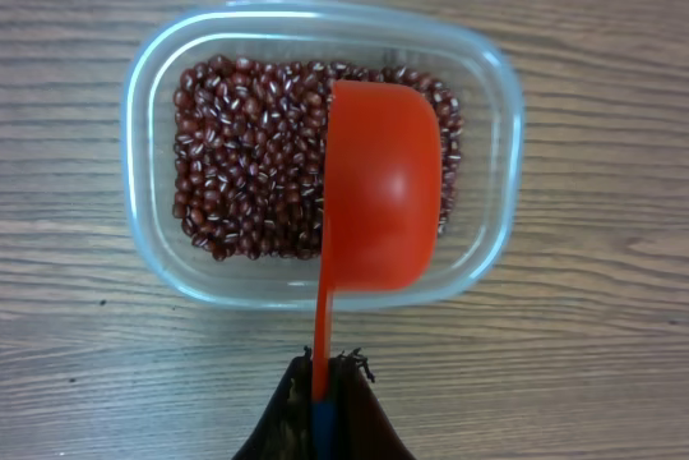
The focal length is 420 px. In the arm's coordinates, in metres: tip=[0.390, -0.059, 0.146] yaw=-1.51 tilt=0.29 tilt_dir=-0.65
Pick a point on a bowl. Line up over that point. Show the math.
Bowl: pixel (254, 23)
Where the gripper would land: (291, 250)
Error right in the picture ≈ -0.015 m
Error up in the picture ≈ 0.095 m
Picture right, in the arm's axes = (cos(yaw), sin(yaw)) = (cos(-1.51), sin(-1.51)) = (0.061, -0.998)
Picture up, in the arm's axes = (-sin(yaw), cos(yaw)) = (0.998, 0.061)
Move = error right × picture right + error up × picture up = -0.015 × (0.061, -0.998) + 0.095 × (0.998, 0.061) = (0.094, 0.021) m
New position = tip + move = (0.390, -0.059) + (0.094, 0.021) = (0.484, -0.038) m
Distance to move = √(0.094² + 0.021²) = 0.096 m
Lined up before the move (within 0.02 m)? 0.096 ≥ 0.02, so no
